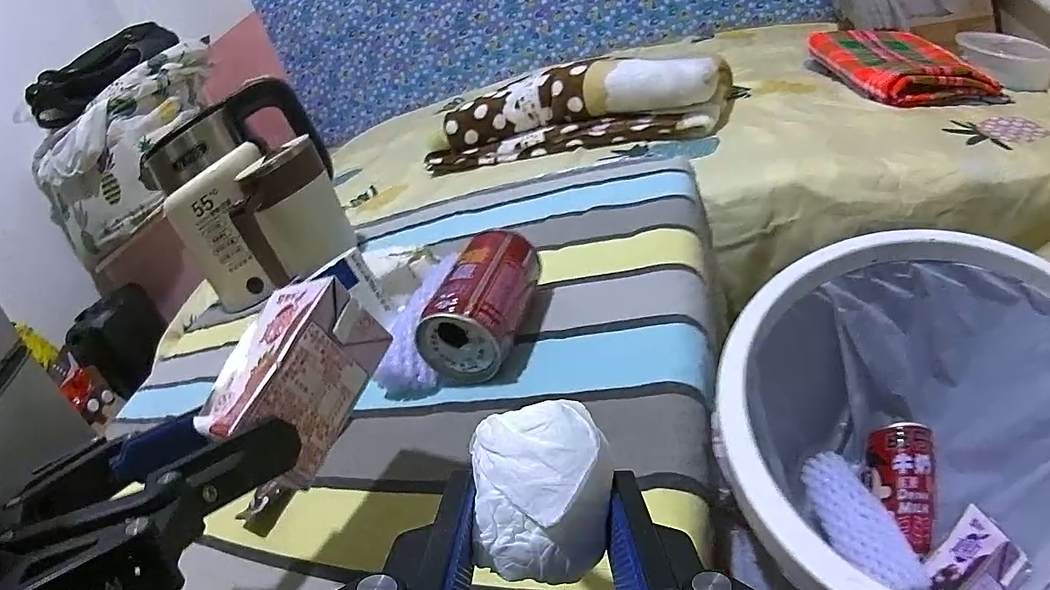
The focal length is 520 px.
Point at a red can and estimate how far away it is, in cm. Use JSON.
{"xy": [465, 330], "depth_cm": 26.3}
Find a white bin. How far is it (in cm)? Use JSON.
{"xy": [960, 334], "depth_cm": 24.4}
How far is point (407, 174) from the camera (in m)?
0.947
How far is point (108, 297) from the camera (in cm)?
105.5
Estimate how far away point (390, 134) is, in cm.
130.9
